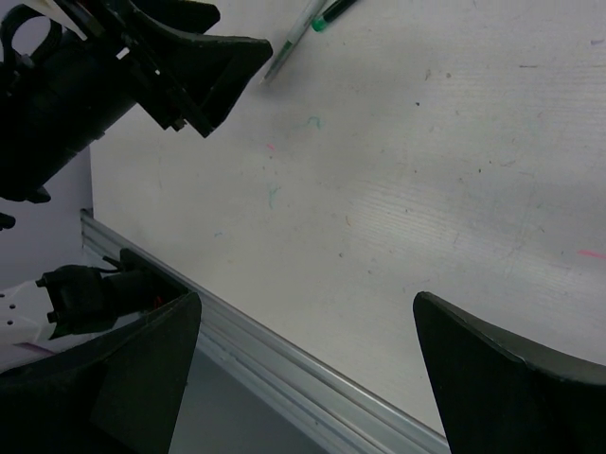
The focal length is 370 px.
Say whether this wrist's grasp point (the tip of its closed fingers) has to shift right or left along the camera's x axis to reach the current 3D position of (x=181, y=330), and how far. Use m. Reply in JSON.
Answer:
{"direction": "left", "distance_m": 0.042}

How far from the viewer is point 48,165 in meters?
0.238

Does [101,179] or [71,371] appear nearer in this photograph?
[71,371]

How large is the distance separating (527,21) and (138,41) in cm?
22.3

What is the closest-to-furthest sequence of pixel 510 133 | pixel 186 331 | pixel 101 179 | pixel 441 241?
pixel 186 331, pixel 510 133, pixel 441 241, pixel 101 179

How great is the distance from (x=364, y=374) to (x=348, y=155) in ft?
0.643

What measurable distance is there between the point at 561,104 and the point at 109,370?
9.93 inches

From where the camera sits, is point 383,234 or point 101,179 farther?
point 101,179

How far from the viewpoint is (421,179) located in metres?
0.274

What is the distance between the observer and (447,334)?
0.372 feet

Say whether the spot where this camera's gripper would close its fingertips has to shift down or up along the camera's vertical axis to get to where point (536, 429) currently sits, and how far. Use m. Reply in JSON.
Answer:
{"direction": "down", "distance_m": 0.019}

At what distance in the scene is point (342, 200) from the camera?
1.065 feet

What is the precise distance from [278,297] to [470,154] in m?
0.239

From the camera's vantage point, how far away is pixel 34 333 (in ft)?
1.400

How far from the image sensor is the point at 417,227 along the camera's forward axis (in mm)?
283

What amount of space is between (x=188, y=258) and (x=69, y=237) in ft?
1.303

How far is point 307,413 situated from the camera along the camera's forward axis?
39.2 cm

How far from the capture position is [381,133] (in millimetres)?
291

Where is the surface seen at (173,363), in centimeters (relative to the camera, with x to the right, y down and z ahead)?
(-4.4, 4.2, 11.8)

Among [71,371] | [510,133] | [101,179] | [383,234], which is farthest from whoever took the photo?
[101,179]

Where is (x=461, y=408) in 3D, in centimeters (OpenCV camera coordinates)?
(4.2, 4.9, 10.3)

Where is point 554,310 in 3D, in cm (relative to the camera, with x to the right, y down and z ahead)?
(15.2, 4.9, 23.0)

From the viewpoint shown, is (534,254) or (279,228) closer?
(534,254)

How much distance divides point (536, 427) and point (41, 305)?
51.8cm

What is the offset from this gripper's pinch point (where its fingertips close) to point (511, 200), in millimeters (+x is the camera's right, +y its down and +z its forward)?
(130, -38, 87)

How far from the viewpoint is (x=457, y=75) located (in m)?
0.246

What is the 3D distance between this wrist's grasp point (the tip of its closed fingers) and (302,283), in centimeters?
22.5
